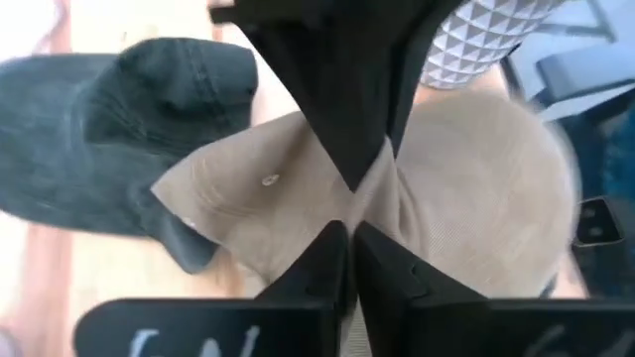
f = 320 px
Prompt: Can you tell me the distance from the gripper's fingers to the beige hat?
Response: 0.054m in a straight line.

